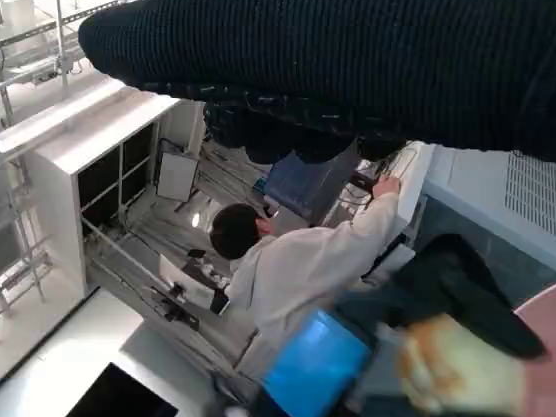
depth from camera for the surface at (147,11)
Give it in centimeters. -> The depth is 8.4 centimeters.
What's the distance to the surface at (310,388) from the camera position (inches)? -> Its depth is about 7.4 inches.
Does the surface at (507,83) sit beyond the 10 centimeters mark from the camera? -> No.
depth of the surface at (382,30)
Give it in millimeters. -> Its depth is about 72 millimeters.
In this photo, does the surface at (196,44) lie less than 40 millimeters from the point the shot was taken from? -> No.
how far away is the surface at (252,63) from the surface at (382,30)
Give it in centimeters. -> It's about 2.6 centimeters.
